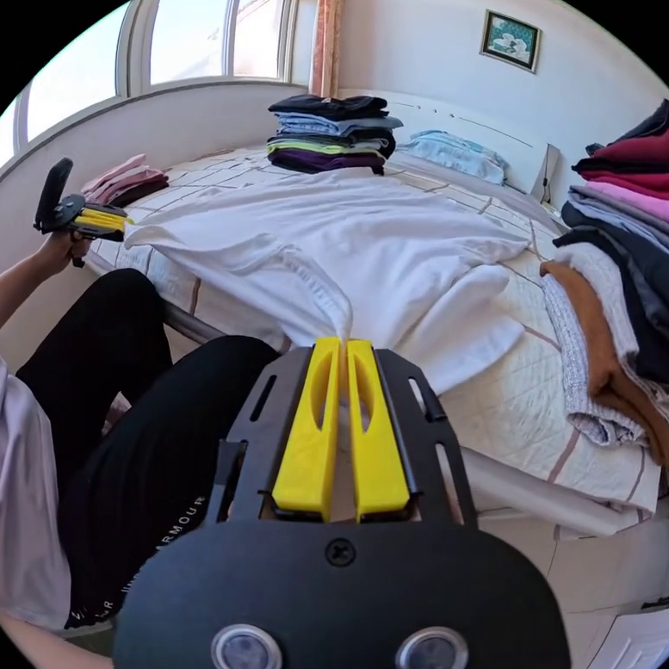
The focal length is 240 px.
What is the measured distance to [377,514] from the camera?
2.04 inches

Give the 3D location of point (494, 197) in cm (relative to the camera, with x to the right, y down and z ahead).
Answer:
(71.9, -66.4, 88.3)

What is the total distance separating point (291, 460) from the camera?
6.4cm

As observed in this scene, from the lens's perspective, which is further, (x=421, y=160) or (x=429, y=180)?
(x=421, y=160)

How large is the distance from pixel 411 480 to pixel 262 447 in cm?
4.6

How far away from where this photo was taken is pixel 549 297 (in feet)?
1.059

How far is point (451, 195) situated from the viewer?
0.708m

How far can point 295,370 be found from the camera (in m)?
0.098

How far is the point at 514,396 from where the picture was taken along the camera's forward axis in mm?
214

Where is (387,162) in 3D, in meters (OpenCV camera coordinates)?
(0.250, -0.872, 1.041)

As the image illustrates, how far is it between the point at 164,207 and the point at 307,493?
76.4cm

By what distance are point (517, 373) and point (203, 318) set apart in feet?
1.466

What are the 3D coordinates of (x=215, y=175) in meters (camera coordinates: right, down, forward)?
(-0.441, -0.605, 0.747)

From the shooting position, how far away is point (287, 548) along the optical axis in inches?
1.53

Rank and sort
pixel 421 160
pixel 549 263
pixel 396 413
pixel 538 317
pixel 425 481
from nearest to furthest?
pixel 425 481 < pixel 396 413 < pixel 538 317 < pixel 549 263 < pixel 421 160

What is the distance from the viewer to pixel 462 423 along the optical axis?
0.227 meters

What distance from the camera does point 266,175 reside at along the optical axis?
694 mm

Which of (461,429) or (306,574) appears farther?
(461,429)

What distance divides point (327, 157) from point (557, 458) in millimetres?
940

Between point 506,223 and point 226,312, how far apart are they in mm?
805

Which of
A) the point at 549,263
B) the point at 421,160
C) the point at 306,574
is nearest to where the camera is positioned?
the point at 306,574

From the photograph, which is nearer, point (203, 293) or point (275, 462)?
point (275, 462)
